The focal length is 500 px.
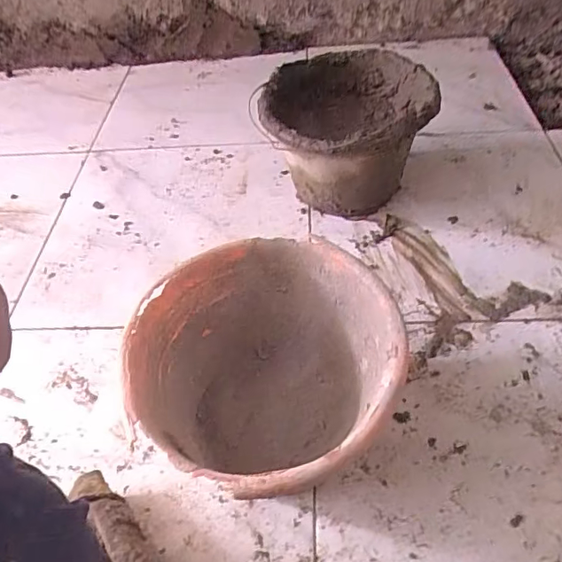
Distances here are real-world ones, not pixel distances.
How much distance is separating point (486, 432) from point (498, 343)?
4.54 inches

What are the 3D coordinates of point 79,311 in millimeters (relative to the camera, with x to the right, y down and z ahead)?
(-267, 41, 665)

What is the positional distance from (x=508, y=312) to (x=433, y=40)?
2.578ft

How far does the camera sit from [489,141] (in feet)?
2.808

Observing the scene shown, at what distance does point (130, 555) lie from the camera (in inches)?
16.55

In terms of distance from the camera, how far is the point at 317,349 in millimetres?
546

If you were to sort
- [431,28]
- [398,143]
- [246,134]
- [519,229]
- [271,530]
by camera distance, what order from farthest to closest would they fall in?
[431,28], [246,134], [519,229], [398,143], [271,530]

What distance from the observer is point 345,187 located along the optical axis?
0.680 m

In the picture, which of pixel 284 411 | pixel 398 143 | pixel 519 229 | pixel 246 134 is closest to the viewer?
pixel 284 411

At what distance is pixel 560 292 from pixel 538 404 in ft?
0.555

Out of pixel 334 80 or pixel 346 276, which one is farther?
pixel 334 80

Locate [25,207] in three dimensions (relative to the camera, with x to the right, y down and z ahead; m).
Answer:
(-0.419, -0.120, 0.822)

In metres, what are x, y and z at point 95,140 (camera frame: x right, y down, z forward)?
(-0.343, -0.259, 0.926)

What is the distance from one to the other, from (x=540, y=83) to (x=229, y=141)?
0.697 metres

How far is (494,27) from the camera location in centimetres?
112.3

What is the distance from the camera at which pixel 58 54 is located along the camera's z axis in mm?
1116

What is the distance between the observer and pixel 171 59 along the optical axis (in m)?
1.148

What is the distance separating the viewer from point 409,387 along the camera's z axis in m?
0.552

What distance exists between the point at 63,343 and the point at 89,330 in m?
0.035

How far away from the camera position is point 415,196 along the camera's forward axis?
0.754 m

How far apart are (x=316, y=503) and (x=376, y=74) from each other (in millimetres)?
591

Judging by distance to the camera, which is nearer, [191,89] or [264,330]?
[264,330]

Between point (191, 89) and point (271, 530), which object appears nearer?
point (271, 530)
